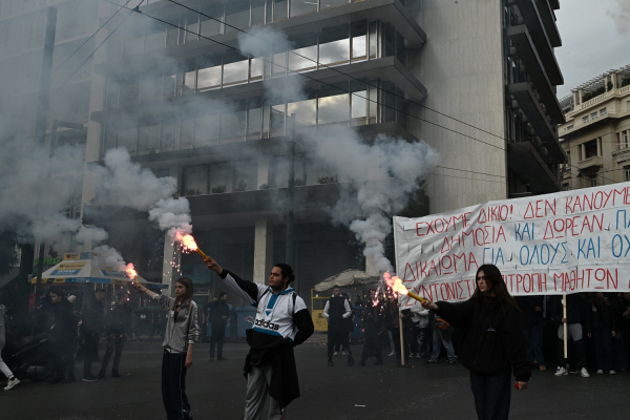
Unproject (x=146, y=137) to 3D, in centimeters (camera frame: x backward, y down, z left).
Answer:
(-2297, -308, 711)

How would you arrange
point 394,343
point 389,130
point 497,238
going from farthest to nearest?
point 389,130 > point 394,343 > point 497,238

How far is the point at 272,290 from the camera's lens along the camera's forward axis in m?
4.71

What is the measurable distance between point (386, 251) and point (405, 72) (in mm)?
6905

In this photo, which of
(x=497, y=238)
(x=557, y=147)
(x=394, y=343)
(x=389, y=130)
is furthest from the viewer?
(x=557, y=147)

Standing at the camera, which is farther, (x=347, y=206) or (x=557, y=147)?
(x=557, y=147)

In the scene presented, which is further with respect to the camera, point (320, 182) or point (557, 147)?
point (557, 147)

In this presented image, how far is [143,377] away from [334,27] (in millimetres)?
15945

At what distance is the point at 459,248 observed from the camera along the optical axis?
845 centimetres

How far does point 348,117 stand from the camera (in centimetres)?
2062

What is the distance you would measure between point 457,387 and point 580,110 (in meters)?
44.6

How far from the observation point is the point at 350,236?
24.4 meters

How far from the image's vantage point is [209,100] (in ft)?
75.2

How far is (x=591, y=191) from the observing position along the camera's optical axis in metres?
7.71

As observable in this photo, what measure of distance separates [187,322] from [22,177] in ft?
30.7

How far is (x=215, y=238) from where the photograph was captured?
1078 inches

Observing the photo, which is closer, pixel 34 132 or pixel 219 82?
pixel 34 132

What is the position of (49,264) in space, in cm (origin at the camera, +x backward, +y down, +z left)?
(-2933, 291, 1428)

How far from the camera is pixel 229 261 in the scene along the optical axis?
27.4 meters

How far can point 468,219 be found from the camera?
27.9ft

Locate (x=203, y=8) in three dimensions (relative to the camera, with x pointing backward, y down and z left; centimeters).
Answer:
(-2295, -847, 471)

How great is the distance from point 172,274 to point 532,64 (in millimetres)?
19752

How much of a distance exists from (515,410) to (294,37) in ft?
60.5
